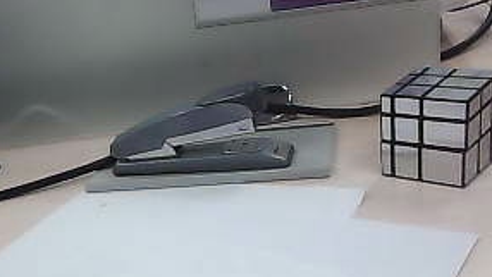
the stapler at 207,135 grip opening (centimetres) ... 5
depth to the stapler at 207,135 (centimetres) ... 57
